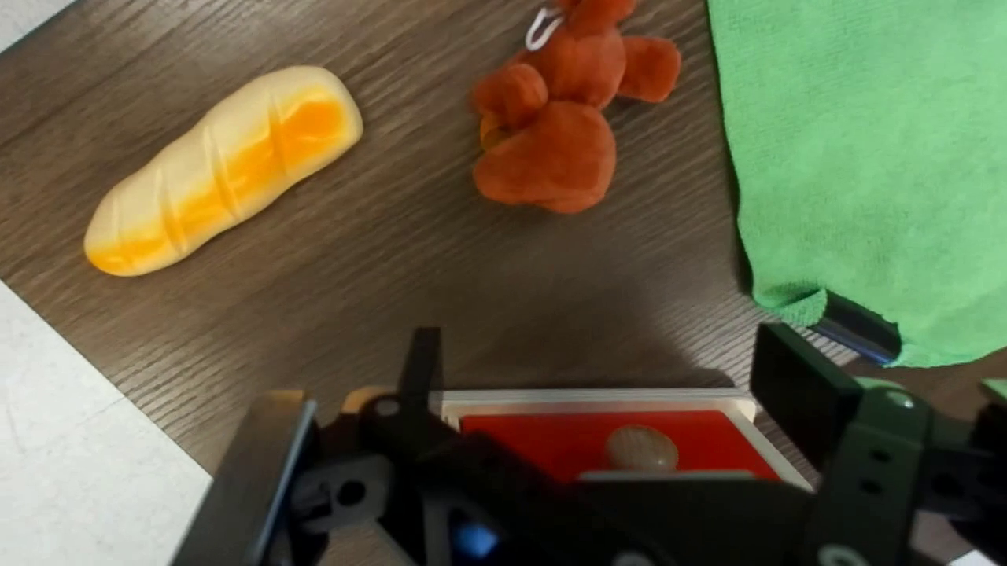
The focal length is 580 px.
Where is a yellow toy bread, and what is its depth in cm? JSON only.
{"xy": [224, 173], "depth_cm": 18.2}
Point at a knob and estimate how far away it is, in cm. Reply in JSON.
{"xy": [642, 447], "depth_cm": 19.7}
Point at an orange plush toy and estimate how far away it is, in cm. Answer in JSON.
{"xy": [551, 157], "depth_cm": 17.7}
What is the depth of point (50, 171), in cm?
20.0
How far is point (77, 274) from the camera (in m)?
0.214
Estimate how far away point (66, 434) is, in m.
1.009
